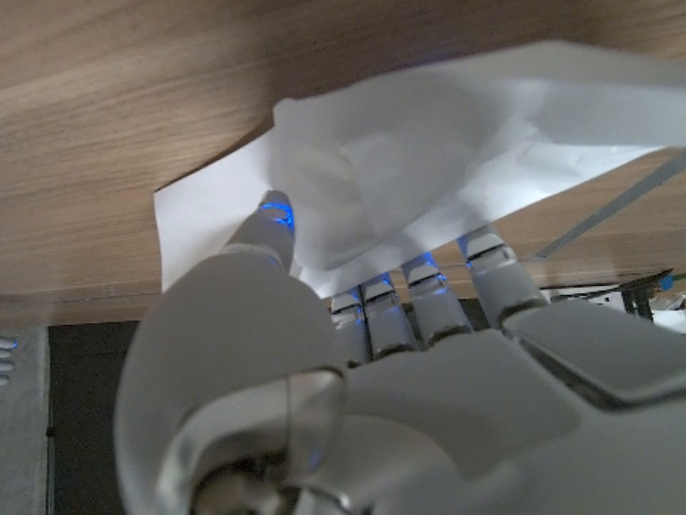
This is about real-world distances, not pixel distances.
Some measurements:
The segment joining point (679,205) and point (177,148) has a length of 38 cm.
The segment joining point (27,89) and point (163,97) has a length of 5 cm.
The segment joining point (495,37) and point (15,308) has a length of 84 cm.
As for point (177,148) and point (495,37), the farther away is point (177,148).
Judging by eye, point (229,69) is 13 cm from the camera.
In this image, the depth of point (679,205) is roughly 29 cm.
In this photo, of point (15,308) and point (27,89), the more distant one is point (15,308).
